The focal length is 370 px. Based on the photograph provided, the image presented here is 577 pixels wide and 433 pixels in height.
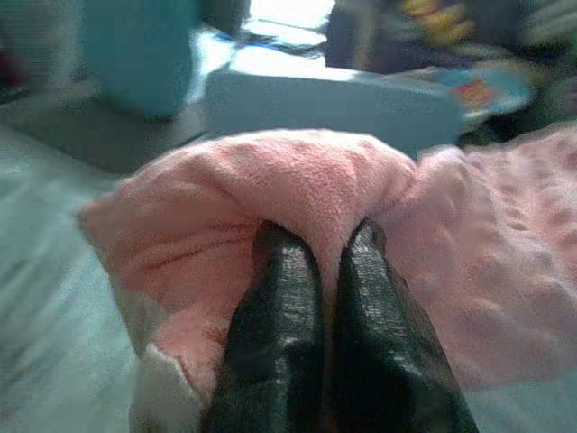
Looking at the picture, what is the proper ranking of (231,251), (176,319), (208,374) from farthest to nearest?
(231,251), (176,319), (208,374)

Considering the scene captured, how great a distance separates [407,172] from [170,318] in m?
0.083

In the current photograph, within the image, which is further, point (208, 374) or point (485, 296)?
point (485, 296)

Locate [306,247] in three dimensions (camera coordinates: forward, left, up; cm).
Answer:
(7.8, -0.3, -0.6)

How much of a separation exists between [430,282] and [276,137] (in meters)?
0.063

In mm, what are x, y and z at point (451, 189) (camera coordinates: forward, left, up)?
(131, -57, 10)

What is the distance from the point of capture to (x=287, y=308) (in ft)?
0.201

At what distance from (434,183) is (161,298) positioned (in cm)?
9.5

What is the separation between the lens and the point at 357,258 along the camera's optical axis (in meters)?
0.073

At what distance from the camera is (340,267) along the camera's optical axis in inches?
2.97

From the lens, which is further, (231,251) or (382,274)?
(231,251)

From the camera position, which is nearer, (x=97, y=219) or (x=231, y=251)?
(x=231, y=251)

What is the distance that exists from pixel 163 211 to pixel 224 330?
5.3cm

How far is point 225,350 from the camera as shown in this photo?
0.061 m

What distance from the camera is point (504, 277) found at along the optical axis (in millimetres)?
113

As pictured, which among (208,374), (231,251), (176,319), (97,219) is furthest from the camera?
(97,219)

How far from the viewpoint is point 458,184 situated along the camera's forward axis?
136 mm

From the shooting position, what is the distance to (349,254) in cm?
7.5

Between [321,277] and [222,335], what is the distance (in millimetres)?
23

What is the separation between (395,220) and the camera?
0.367 feet

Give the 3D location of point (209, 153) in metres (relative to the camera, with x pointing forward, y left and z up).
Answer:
(0.110, 0.025, 0.019)

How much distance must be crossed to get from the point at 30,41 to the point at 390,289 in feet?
3.322

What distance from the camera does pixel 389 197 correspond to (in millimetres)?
109
